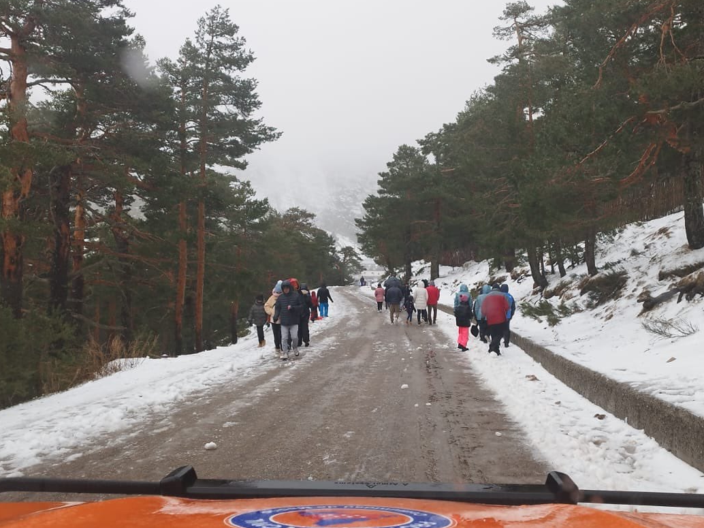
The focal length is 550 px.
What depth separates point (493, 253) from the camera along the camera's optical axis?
29545 millimetres

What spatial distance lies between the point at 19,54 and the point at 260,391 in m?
12.3

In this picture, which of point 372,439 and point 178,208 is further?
point 178,208

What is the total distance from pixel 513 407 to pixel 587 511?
584cm

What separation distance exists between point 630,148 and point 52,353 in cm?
1565

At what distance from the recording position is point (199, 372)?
39.4 feet

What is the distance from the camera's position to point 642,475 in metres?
4.61

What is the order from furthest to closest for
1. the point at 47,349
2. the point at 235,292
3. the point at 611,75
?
the point at 235,292 → the point at 47,349 → the point at 611,75

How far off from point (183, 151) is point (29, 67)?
9358mm

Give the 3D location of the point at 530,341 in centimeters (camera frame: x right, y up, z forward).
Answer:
(461, -202, 1378)

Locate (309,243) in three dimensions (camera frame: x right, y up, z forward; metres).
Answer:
(-5.01, 2.31, 67.77)

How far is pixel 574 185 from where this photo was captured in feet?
45.1

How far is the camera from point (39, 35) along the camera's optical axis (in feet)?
53.1

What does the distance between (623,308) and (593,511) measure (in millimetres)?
13517

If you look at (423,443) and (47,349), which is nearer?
(423,443)

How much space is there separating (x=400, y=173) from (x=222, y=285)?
2347 cm

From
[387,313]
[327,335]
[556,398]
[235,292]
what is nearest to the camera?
[556,398]

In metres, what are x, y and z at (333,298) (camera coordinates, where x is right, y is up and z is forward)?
(-1.66, -3.35, 52.28)

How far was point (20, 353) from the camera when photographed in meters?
12.4

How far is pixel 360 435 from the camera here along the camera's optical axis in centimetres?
640

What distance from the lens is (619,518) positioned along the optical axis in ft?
6.66

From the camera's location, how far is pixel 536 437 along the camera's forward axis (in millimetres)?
6027

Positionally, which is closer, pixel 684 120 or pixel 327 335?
pixel 684 120
